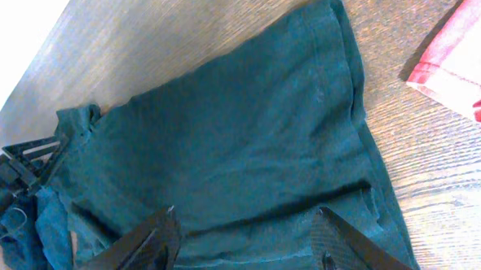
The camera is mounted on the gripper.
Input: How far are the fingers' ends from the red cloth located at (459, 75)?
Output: Approximately 6.7 inches
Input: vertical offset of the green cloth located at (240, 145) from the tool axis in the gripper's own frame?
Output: Down 2.4 inches
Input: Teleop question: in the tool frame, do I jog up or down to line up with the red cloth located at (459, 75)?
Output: Up
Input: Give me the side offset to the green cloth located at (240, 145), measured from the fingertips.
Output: Left 0.2 inches
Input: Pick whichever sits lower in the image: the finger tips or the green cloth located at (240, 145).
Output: The finger tips
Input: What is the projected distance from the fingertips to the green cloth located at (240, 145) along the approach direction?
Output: Approximately 6.5 inches
